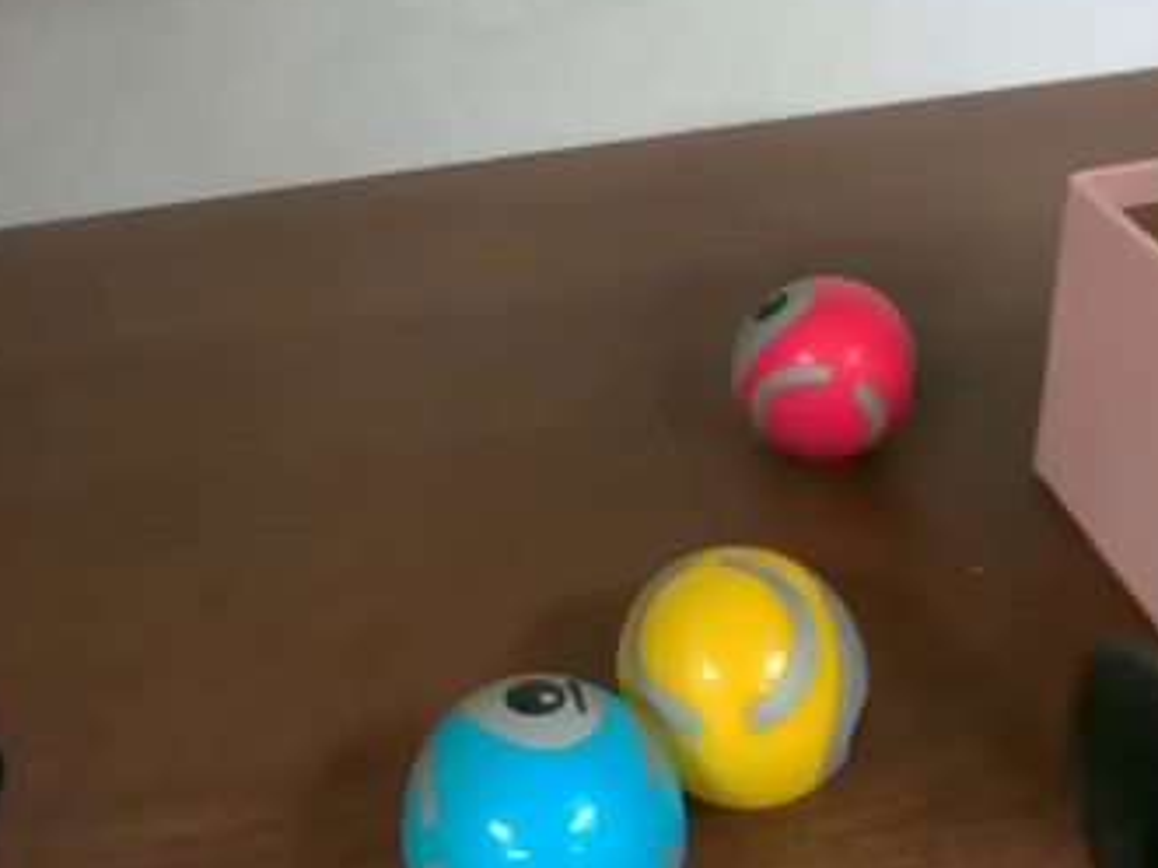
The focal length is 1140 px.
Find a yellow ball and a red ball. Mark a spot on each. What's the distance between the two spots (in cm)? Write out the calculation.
Yellow ball: at (739, 638), depth ~ 25.0 cm
Red ball: at (827, 351), depth ~ 34.9 cm
Offset across the image ~ 7.4 cm
Depth offset = 34.9 - 25.0 = 9.9 cm
Total distance = sqrt(offset across the image**2 + depth offset**2) = sqrt(7.4**2 + 9.9**2) = 12.4 cm
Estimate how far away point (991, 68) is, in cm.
61.4
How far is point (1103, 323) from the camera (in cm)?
29.8
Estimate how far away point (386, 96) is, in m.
0.604
